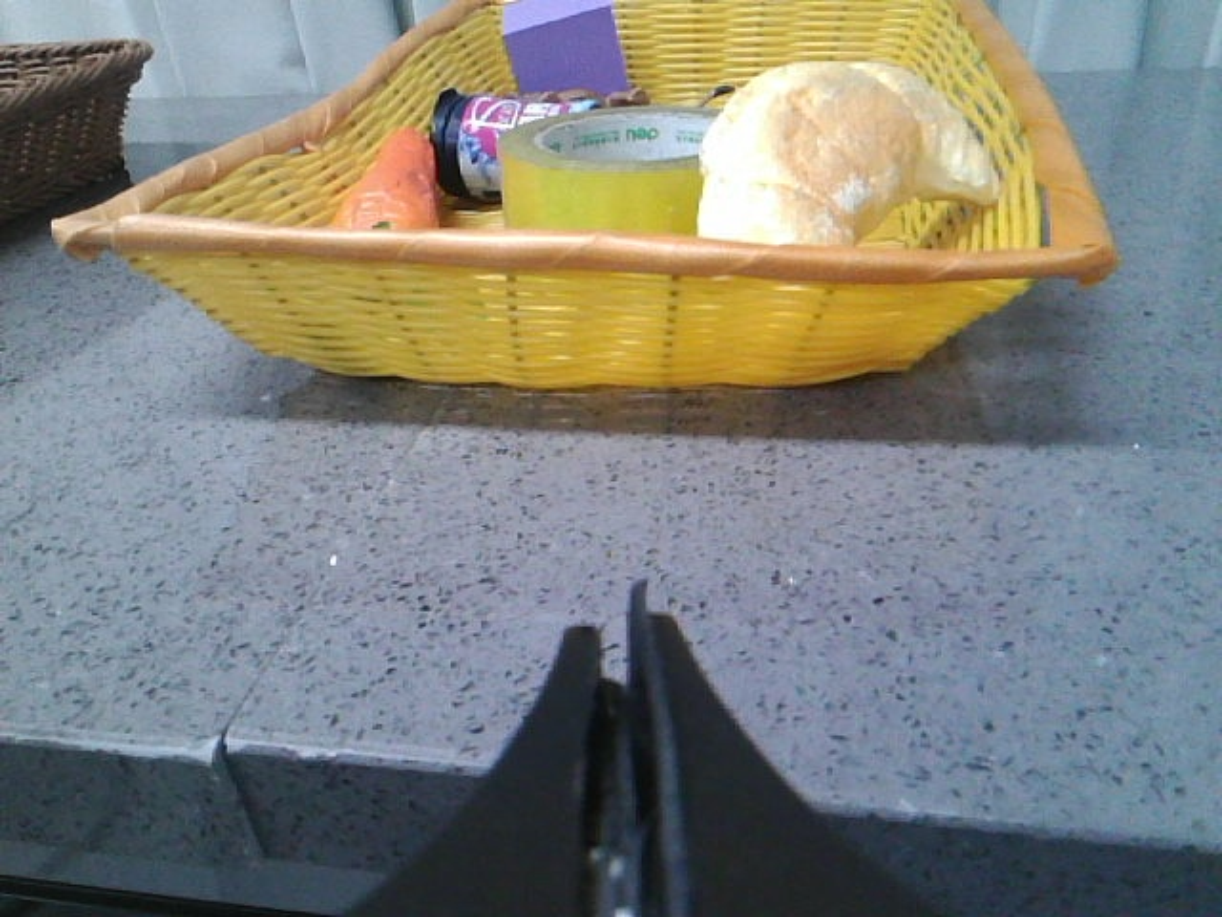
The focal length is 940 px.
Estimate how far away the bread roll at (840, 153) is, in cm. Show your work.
True size ≈ 9.1 cm
Endpoints: (699, 153), (990, 153)
Size in the image = 990 - 699 = 291 px
Depth = focal length * true size / size in the image = 940 * 9.1 / 291 = 29.4 cm
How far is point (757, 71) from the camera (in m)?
0.566
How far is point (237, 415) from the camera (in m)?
0.313
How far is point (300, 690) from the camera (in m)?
0.204
